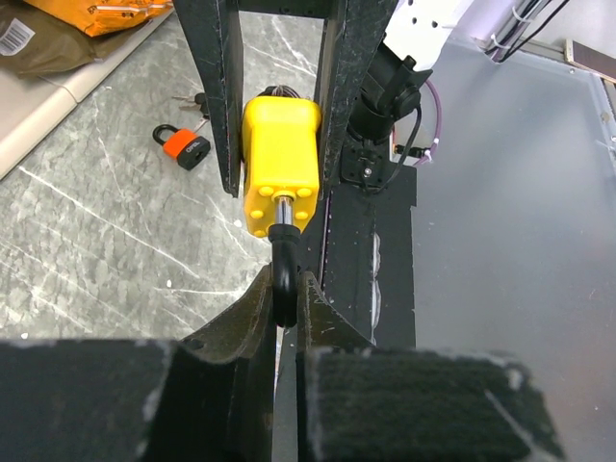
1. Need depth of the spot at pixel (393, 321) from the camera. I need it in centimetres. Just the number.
44.7
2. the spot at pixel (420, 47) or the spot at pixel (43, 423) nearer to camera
spot at pixel (43, 423)
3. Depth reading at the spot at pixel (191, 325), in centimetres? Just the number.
40.4
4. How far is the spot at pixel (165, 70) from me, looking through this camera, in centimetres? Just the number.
53.5
